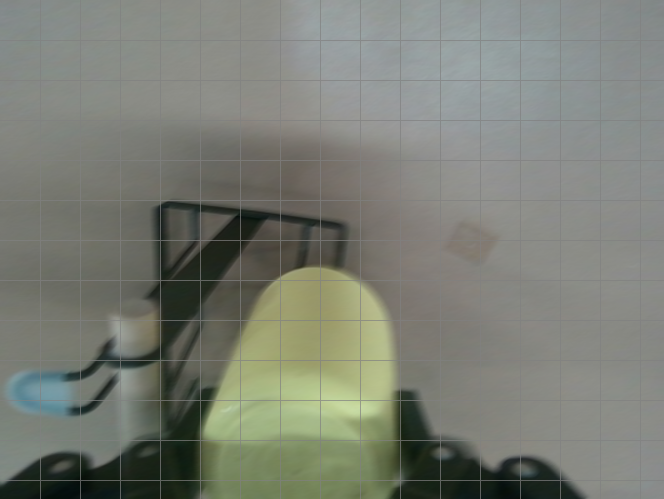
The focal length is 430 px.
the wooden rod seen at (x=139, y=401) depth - 16 cm
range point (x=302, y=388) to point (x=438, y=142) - 21 cm
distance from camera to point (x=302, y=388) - 11 cm
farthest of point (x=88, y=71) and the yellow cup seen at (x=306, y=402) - point (x=88, y=71)
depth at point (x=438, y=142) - 27 cm
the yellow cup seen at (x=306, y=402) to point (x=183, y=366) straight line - 26 cm
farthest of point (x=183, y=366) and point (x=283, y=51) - point (x=183, y=366)
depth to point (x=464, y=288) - 31 cm
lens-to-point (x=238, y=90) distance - 27 cm
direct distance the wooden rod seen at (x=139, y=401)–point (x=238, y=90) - 19 cm
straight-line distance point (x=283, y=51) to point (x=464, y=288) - 20 cm
